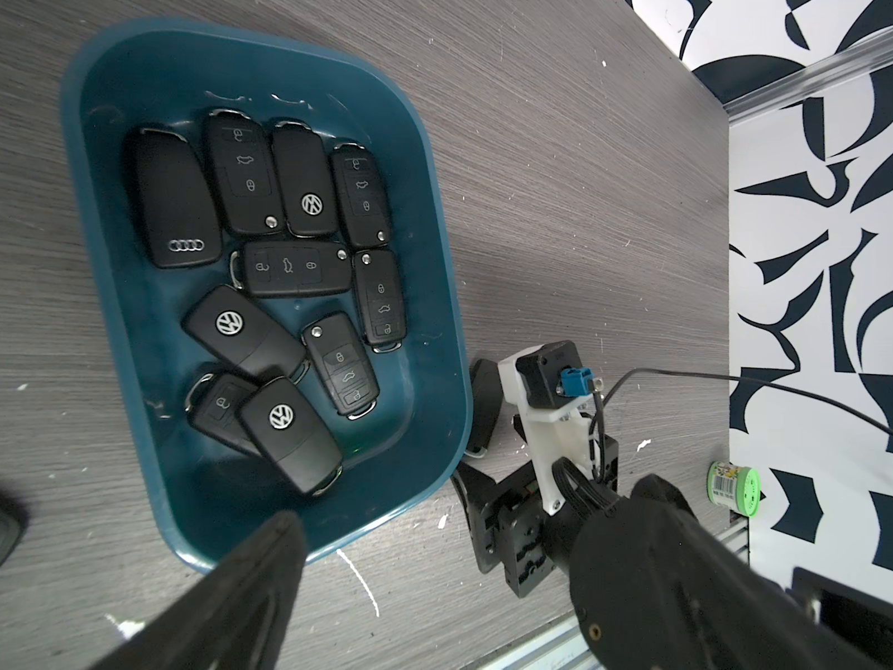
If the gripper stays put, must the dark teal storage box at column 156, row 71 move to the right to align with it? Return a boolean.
True
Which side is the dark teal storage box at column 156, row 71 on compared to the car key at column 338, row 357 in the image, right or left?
Left.
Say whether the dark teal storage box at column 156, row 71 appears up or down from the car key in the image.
Up.
